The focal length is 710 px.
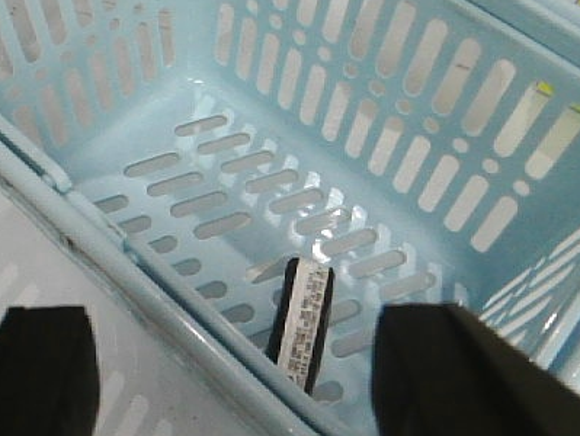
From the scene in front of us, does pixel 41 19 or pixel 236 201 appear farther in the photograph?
pixel 236 201

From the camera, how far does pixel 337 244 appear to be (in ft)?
1.50

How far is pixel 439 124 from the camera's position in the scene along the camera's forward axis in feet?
1.31

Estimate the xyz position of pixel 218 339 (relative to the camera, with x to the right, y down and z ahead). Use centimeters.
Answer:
(-2.3, 3.9, 23.5)

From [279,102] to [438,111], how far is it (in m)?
0.12

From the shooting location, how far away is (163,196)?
18.08 inches

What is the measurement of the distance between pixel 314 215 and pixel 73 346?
1.214 ft

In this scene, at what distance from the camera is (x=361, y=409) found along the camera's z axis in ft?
1.34

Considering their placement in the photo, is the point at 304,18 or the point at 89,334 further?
the point at 304,18

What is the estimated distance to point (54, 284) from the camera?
1.413 feet

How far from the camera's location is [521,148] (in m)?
0.37

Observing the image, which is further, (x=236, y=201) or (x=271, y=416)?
(x=236, y=201)

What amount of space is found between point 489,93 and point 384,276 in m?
0.13

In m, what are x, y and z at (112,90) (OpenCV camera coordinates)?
(-0.115, -0.082, 0.453)

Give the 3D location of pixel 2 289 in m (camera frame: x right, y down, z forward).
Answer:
(-0.174, 0.044, 0.424)

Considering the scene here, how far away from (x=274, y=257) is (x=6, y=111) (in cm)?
18.1

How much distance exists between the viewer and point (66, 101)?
0.42 metres

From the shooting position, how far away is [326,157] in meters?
0.48

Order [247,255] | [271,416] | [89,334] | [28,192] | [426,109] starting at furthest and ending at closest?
[247,255] > [426,109] > [28,192] > [271,416] > [89,334]

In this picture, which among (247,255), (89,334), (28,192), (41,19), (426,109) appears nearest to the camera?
(89,334)

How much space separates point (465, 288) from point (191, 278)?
167 mm

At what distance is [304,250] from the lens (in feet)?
1.48

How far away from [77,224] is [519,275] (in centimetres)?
24.7
